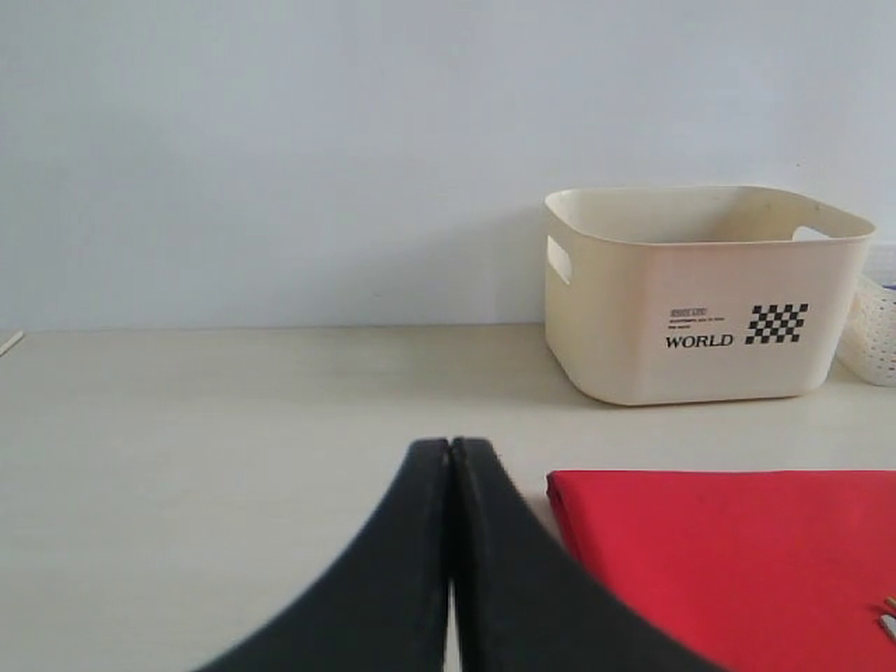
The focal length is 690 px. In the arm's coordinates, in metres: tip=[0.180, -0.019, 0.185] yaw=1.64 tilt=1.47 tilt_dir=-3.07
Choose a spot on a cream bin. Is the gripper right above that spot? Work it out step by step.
Cream bin: pixel (702, 303)
Going straight down, the gripper lands: below the image
Offset right in the image ≈ 0.196 m
Offset up in the image ≈ 0.377 m
Image right, in the arm's axes = (cos(yaw), sin(yaw)) = (cos(1.64), sin(1.64)) = (-0.069, 0.998)
Image up, in the arm's axes = (-sin(yaw), cos(yaw)) = (-0.998, -0.069)
Move = offset right × image right + offset up × image up = 0.196 × (-0.069, 0.998) + 0.377 × (-0.998, -0.069) = (-0.390, 0.170) m
Goal = tip + move = (0.180, -0.019) + (-0.390, 0.170) = (-0.210, 0.151) m
Length of the move = √((-0.390)² + 0.170²) = 0.425 m
Lined up (within 0.02 m)? 0.425 ≥ 0.02, so no
